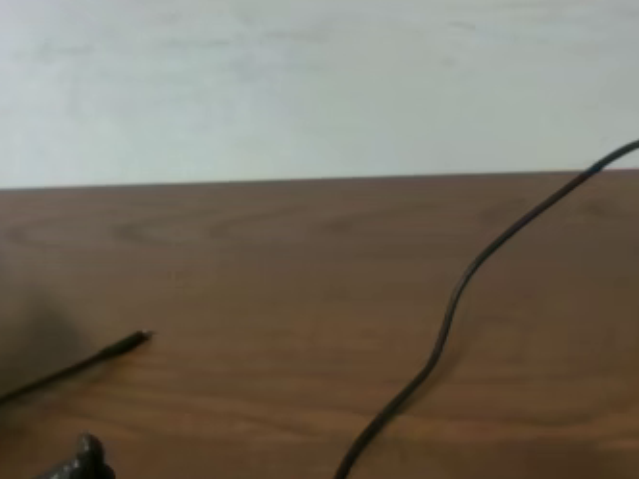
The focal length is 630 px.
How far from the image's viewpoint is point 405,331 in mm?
401

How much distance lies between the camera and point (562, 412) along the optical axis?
31.5cm

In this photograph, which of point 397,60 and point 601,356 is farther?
point 397,60

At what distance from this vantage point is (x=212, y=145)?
0.656 metres

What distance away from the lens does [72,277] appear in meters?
0.533

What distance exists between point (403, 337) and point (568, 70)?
309 millimetres

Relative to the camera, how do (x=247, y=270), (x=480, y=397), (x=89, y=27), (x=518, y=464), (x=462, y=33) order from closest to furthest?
(x=518, y=464) < (x=480, y=397) < (x=247, y=270) < (x=462, y=33) < (x=89, y=27)

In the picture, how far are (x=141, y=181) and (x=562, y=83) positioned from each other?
17.28 inches

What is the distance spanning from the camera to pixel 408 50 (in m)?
0.566

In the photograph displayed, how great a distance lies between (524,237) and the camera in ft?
1.591

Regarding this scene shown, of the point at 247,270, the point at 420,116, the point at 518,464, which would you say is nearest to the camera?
the point at 518,464

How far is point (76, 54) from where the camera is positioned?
0.646m

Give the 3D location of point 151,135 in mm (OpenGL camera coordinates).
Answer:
(-167, 104, -666)

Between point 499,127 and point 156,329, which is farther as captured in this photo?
point 499,127

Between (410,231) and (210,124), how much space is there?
247mm

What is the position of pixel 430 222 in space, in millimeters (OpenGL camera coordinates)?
(96, 15, -531)

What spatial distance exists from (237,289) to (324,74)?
23.4cm

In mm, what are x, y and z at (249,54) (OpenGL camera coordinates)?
(-63, 172, -604)

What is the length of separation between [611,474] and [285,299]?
0.251m

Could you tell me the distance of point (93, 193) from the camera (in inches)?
27.25

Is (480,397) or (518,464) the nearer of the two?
(518,464)

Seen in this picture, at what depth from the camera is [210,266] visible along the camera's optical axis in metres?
0.516

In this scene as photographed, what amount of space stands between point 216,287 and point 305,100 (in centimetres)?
22.1
